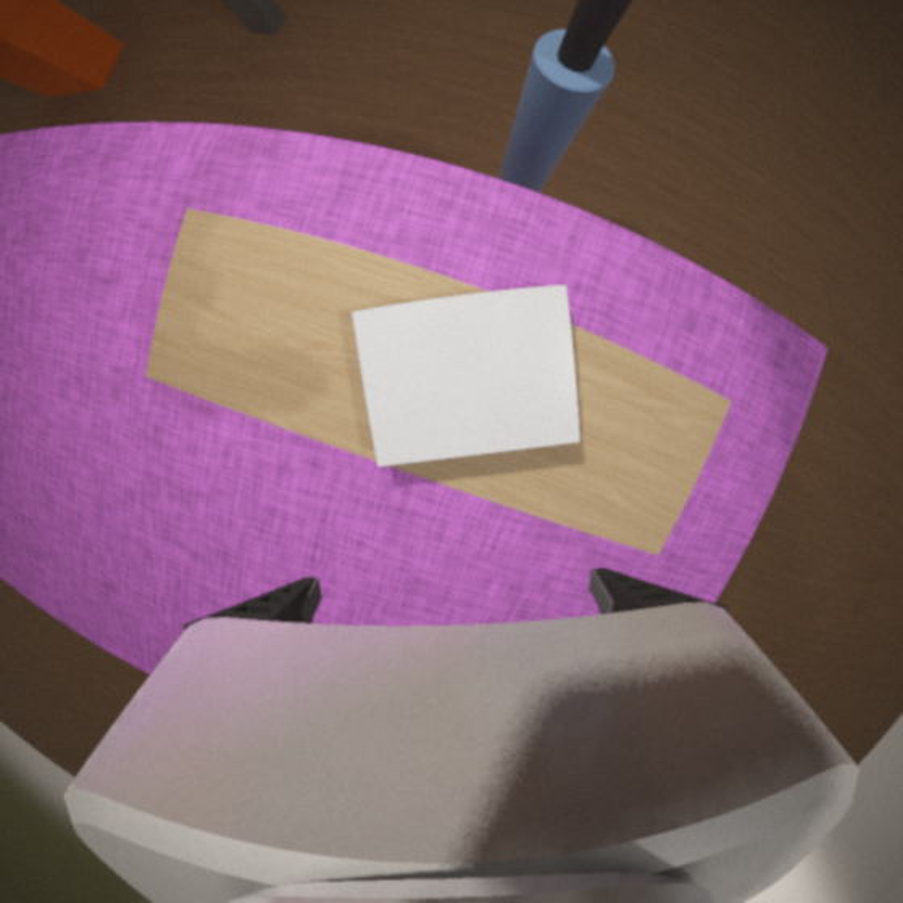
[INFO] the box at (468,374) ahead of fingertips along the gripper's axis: 29.2 cm
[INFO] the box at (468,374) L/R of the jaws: right
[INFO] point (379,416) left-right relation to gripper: left
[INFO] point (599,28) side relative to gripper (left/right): right
